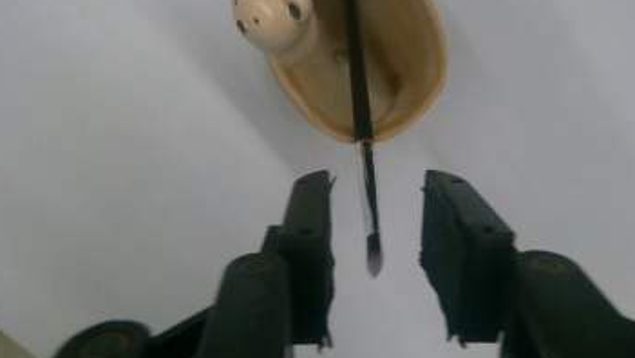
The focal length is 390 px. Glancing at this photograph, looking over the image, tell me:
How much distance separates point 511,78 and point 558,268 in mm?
198

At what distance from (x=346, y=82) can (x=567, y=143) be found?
0.491 ft

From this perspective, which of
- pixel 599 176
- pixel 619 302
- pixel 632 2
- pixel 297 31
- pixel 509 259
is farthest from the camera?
pixel 619 302

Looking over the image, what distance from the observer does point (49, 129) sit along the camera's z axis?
0.236m

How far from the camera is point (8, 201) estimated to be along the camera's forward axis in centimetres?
24.6

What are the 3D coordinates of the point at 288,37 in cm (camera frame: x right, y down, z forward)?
(-1.0, -4.8, 13.3)

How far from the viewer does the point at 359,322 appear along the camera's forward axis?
0.271 metres

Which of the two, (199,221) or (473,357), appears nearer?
(199,221)

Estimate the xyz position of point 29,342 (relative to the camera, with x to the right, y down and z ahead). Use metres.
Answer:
(-0.187, 0.107, 0.268)

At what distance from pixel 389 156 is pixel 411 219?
4.5cm

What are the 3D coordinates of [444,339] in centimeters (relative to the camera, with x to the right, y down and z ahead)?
(9.1, 11.5, 27.6)

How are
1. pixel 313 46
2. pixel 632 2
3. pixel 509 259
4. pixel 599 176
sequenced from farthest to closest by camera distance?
pixel 599 176 → pixel 632 2 → pixel 313 46 → pixel 509 259

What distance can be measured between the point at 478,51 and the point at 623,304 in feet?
0.713

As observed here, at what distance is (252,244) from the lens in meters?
0.256

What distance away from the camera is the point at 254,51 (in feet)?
0.744

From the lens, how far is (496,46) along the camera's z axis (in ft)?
0.747

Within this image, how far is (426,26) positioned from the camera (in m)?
0.158

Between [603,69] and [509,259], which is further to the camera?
[603,69]

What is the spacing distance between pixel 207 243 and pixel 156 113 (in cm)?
8.5

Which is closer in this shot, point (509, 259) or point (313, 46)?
point (509, 259)

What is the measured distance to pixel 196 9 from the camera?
8.70 inches

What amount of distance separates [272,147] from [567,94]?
18.6 centimetres

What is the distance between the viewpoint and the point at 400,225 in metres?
0.254
